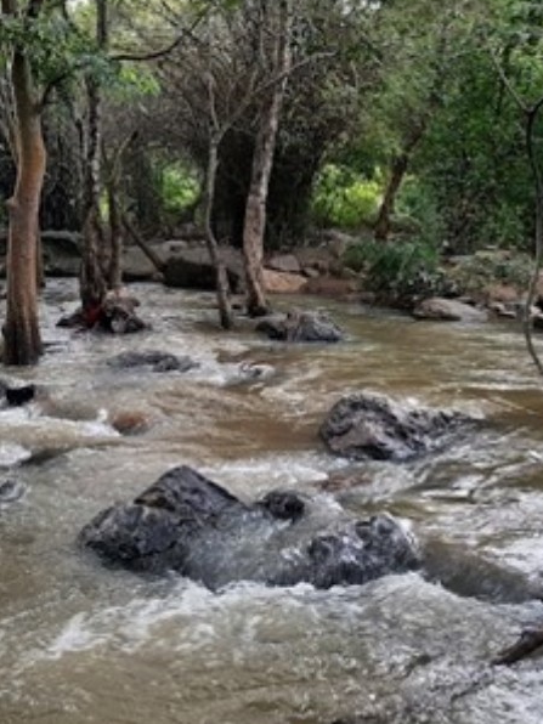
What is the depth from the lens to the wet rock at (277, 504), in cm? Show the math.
Edges: (256, 501), (305, 513)
Real size across the line of sight ≈ 35.8 cm
Size in the image = √((305 - 256)² + (513 - 501)²) = 50 px
Focal length ≈ 950 px
Depth = focal length × real size / size in the image = 950 × 35.8 / 50 = 680.2 cm
